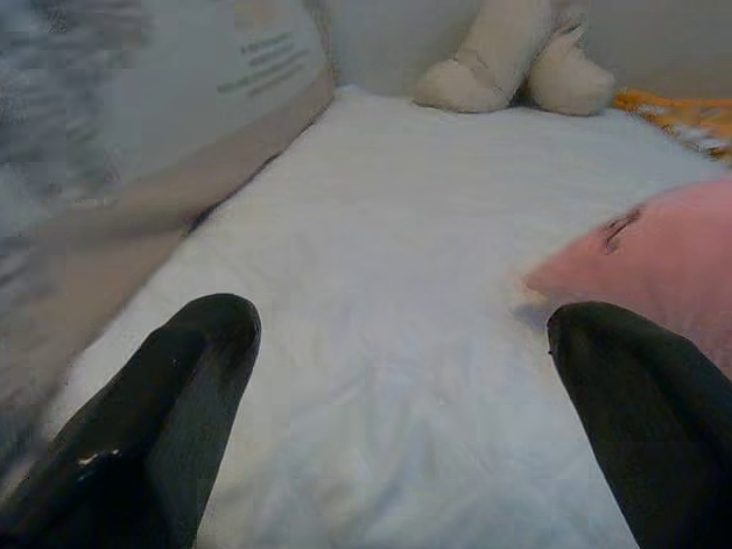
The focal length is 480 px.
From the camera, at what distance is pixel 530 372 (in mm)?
385

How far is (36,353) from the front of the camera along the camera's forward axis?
0.34 m

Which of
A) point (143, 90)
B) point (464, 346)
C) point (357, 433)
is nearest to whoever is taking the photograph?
point (357, 433)

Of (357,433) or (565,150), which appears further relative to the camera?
(565,150)

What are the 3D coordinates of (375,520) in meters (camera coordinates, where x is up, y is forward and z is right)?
(-0.162, 0.313, 0.007)

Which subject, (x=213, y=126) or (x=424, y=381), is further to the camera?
(x=213, y=126)

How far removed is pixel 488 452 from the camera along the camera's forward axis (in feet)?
1.09

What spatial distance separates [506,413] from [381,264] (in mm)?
219

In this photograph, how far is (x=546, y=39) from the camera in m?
1.13

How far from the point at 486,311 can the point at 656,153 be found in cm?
70.3

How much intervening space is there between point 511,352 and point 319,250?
24.1 centimetres

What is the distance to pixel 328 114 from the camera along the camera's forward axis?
1033mm

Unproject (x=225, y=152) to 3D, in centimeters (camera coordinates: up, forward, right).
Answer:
(16.8, 65.4, -19.2)

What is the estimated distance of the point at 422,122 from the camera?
1018mm

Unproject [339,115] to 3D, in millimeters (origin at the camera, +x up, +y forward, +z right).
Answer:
(342, 1031, -56)

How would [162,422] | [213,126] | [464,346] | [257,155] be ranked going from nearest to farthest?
[162,422], [464,346], [213,126], [257,155]

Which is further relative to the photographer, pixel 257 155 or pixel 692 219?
pixel 257 155

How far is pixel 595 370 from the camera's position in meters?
0.09

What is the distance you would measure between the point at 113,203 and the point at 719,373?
1.583ft

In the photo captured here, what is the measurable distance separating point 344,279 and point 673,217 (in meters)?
0.29

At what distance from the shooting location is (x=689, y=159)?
2.946 ft

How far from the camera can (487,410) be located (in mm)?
354

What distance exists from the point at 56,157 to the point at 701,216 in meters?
0.51
